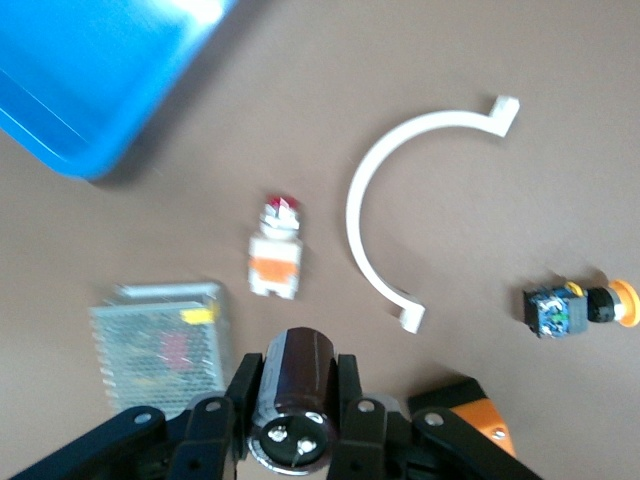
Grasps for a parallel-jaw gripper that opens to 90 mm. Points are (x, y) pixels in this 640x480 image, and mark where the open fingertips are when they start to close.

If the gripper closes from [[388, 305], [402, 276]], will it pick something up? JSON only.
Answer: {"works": true}

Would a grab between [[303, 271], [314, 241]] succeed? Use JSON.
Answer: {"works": false, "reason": "misses"}

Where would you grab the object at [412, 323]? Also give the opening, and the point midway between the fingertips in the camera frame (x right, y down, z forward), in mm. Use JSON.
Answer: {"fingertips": [[341, 172], [379, 187]], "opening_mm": 33, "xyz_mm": [30, -52, 313]}

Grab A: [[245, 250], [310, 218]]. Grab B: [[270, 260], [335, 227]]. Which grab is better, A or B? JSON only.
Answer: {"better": "A", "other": "finger_hits_object"}

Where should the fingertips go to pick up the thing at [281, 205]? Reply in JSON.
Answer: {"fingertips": [[244, 241], [313, 249]]}

